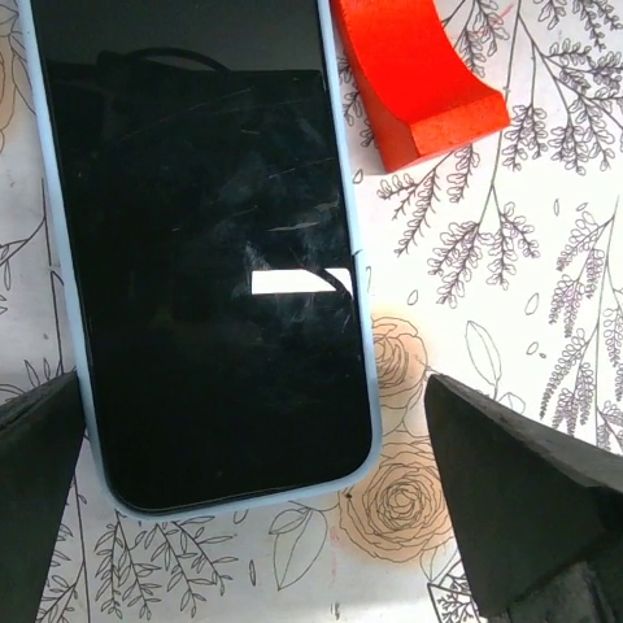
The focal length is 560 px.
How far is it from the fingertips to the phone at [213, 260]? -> 1.4 in
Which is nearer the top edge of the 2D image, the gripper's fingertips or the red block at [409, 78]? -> the red block at [409, 78]
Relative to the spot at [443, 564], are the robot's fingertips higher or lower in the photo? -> higher
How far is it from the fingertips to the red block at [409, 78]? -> 3.5 in
